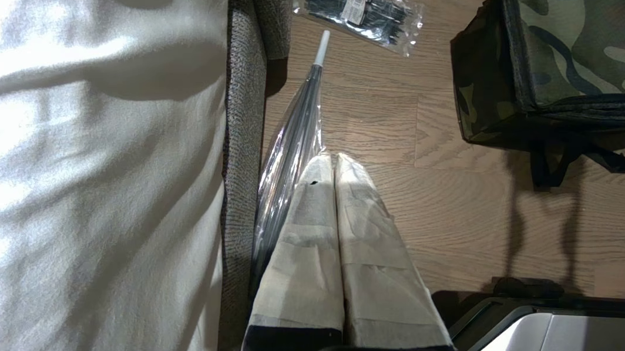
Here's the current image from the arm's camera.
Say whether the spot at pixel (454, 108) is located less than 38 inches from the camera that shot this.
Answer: Yes
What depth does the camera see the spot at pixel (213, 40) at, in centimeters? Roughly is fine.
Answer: Estimated at 26 centimeters.
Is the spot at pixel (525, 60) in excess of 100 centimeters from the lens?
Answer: No
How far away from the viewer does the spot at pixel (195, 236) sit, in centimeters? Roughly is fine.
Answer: About 25 centimeters.
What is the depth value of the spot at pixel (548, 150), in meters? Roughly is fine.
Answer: 0.65 meters or so.
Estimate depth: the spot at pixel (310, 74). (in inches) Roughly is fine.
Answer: 26 inches or so.
